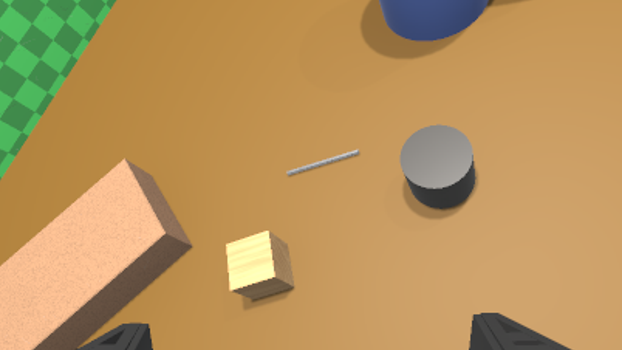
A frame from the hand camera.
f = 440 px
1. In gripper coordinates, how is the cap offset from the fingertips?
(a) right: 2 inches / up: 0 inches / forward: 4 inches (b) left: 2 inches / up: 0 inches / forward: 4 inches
(a)
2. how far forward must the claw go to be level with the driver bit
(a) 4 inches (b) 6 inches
(b)
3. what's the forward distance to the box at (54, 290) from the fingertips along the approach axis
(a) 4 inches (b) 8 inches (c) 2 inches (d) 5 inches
(d)
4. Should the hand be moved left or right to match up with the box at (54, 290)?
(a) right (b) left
(b)
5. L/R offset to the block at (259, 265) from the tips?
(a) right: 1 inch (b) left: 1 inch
(b)
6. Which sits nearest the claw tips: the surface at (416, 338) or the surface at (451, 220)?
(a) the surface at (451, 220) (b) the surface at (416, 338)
(b)
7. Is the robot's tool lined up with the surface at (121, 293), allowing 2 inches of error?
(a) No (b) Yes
(a)
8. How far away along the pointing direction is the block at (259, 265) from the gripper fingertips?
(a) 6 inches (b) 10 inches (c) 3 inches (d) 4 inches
(d)
